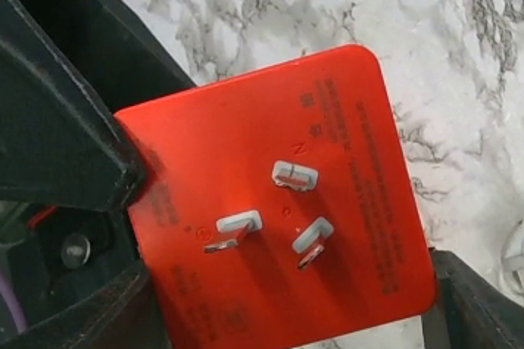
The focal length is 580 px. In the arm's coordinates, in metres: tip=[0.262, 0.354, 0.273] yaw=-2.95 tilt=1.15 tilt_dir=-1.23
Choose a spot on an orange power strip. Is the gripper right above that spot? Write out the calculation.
Orange power strip: at (277, 220)
Spot straight below the gripper: (310, 262)
Gap right in the image ~ 0.004 m
Gap up in the image ~ 0.005 m
Image right, in the arm's axes = (cos(yaw), sin(yaw)) = (cos(-2.95), sin(-2.95)) = (-0.982, -0.190)
Image up, in the arm's axes = (-sin(yaw), cos(yaw)) = (0.190, -0.982)
Move = gap right * image right + gap up * image up = 0.004 * (-0.982, -0.190) + 0.005 * (0.190, -0.982) = (-0.003, -0.006) m
Target = tip + move = (0.262, 0.354) + (-0.003, -0.006) = (0.259, 0.348) m
Length of the move = sqrt((-0.003)**2 + (-0.006)**2) = 0.007 m
Lined up (within 0.02 m)? 0.007 < 0.02, so yes
